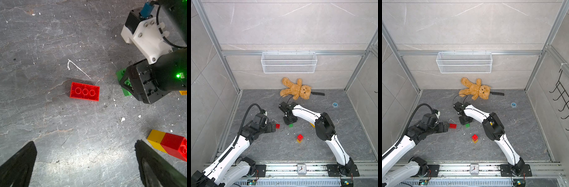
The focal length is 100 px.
Query: Are the gripper and the red brick near [84, 91] aligned to within 4 centimetres? Write 1 for yes and 0 for no.
Result: 1
Query: Tell me how much farther the gripper must advance to line up with the red brick near [84, 91]. Give it in centimeters.
Result: 14.2
